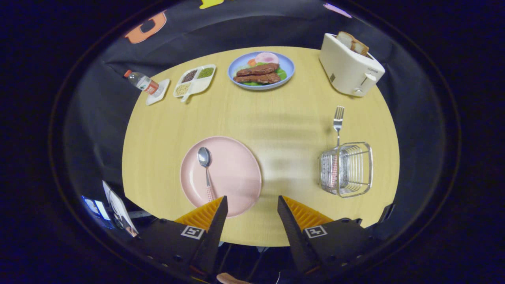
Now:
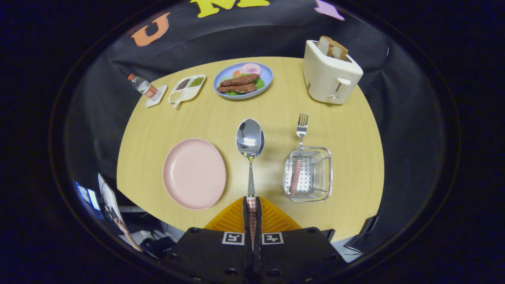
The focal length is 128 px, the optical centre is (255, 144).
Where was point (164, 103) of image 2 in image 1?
[169, 98]
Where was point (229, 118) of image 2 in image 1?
[251, 112]
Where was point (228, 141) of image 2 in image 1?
[254, 137]
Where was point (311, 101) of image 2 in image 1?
[335, 93]
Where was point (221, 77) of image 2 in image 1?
[235, 67]
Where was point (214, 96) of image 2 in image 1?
[230, 87]
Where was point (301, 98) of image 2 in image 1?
[325, 90]
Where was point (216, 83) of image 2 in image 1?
[230, 72]
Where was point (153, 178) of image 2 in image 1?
[167, 183]
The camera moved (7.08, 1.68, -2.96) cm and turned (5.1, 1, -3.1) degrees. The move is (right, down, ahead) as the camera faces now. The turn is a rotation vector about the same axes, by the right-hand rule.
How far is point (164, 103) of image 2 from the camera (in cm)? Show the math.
Match in image 1: (169, 98)
Lens distortion: too large to triangulate
Estimated depth ≈ 42.8 cm
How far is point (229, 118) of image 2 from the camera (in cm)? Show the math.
Match in image 1: (251, 112)
Lens distortion: too large to triangulate
Estimated depth ≈ 35.8 cm
